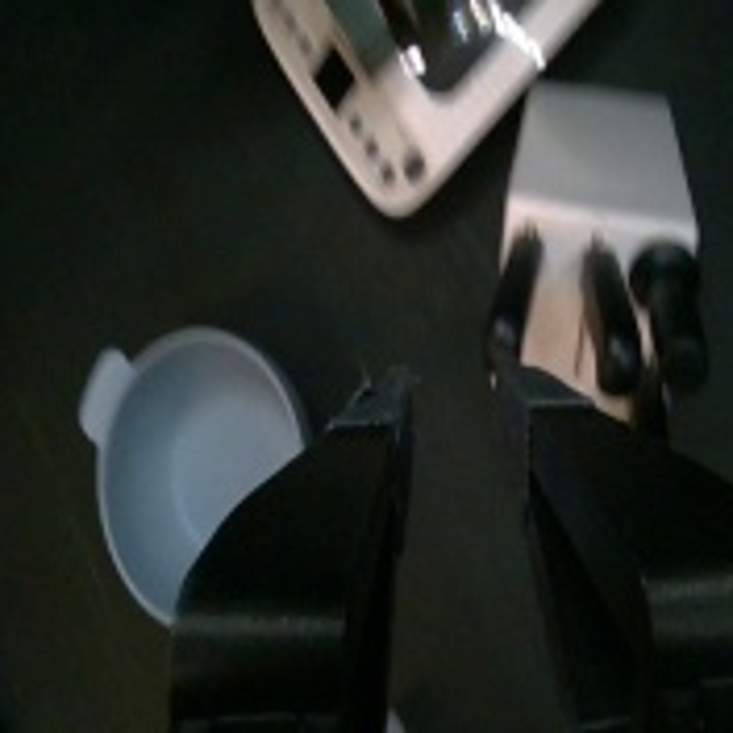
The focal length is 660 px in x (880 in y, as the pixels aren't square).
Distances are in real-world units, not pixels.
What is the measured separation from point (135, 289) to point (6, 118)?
0.494 ft

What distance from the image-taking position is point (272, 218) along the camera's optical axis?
413 mm

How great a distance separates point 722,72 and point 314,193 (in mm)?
241

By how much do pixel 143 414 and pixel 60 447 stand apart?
86 mm

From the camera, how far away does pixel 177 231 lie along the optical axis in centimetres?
43.3

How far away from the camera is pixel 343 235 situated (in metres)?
0.398

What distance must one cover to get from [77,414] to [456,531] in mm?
256

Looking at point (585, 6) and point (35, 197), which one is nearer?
point (585, 6)

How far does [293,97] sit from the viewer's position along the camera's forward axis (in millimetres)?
415

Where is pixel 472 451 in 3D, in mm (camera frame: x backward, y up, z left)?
(-367, -36, -60)

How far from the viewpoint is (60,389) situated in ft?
1.479

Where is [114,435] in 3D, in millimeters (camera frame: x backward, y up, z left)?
(-392, -29, 145)

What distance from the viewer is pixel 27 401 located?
18.04 inches

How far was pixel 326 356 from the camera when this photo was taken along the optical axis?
397 millimetres

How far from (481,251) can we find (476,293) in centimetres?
1.8

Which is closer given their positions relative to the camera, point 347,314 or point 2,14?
point 347,314

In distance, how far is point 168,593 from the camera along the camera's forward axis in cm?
38.8

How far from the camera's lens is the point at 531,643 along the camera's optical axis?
351 millimetres

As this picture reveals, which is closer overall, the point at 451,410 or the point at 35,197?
the point at 451,410

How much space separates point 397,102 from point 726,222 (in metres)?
0.189

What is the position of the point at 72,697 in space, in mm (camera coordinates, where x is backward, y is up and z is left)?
(-432, -155, 183)
